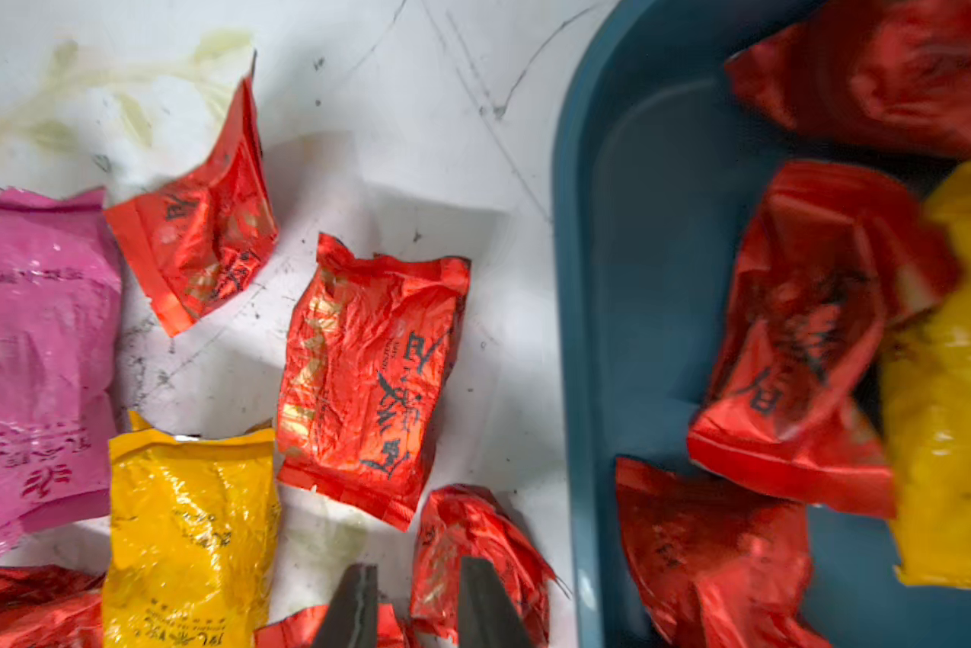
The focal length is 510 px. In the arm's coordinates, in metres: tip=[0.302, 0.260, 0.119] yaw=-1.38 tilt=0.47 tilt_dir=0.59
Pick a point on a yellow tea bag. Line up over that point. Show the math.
Yellow tea bag: at (193, 492)
Going straight down, the gripper lands at: (467, 430)
Offset right in the picture ≈ -0.094 m
Offset up in the picture ≈ -0.017 m
Picture right, in the arm's axes = (cos(yaw), sin(yaw)) = (cos(-1.38), sin(-1.38)) = (0.190, -0.982)
Picture up, in the arm's axes = (-sin(yaw), cos(yaw)) = (0.982, 0.190)
Move = offset right × picture right + offset up × picture up = -0.094 × (0.190, -0.982) + (-0.017) × (0.982, 0.190) = (-0.035, 0.089) m
Target = tip + move = (0.302, 0.260) + (-0.035, 0.089) = (0.267, 0.349) m
Distance to move = √((-0.035)² + 0.089²) = 0.096 m
Lined up before the move (within 0.02 m)? 0.096 ≥ 0.02, so no
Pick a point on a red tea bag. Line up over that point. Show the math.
Red tea bag: at (843, 264)
Going straight down, the gripper lands at: (467, 430)
Offset right in the picture ≈ 0.104 m
Offset up in the picture ≈ 0.058 m
Picture right, in the arm's axes = (cos(yaw), sin(yaw)) = (cos(-1.38), sin(-1.38)) = (0.190, -0.982)
Picture up, in the arm's axes = (-sin(yaw), cos(yaw)) = (0.982, 0.190)
Move = offset right × picture right + offset up × picture up = 0.104 × (0.190, -0.982) + 0.058 × (0.982, 0.190) = (0.077, -0.091) m
Target = tip + move = (0.302, 0.260) + (0.077, -0.091) = (0.379, 0.169) m
Distance to move = √(0.077² + (-0.091)²) = 0.119 m
Lined up before the move (within 0.02 m)? 0.119 ≥ 0.02, so no
